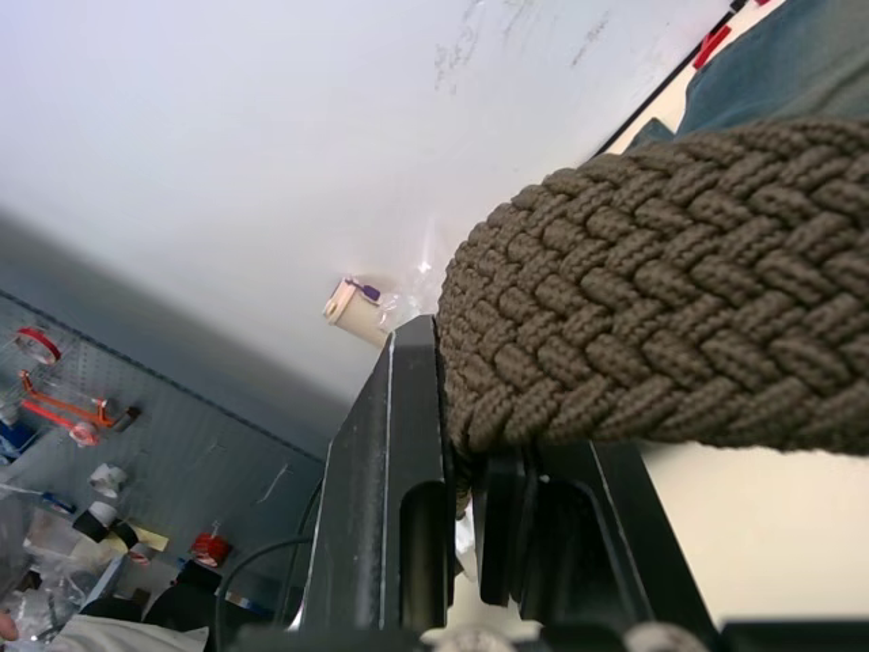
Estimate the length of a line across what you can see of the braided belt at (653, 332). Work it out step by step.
True size ≈ 3.6 cm
Edge pixels: (653, 144), (653, 439)
Size in the image = 439 − 144 = 295 px
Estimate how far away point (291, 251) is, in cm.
86.1
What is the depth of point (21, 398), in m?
1.11
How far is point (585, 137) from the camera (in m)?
0.65
